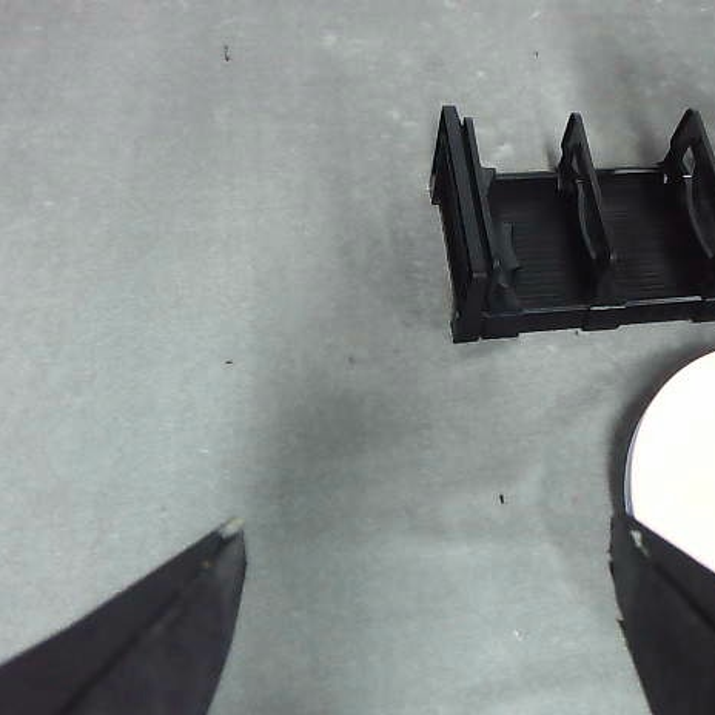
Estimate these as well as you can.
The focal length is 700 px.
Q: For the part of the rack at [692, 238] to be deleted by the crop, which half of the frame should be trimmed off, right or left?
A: right
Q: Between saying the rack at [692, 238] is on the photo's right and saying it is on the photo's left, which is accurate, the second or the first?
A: the first
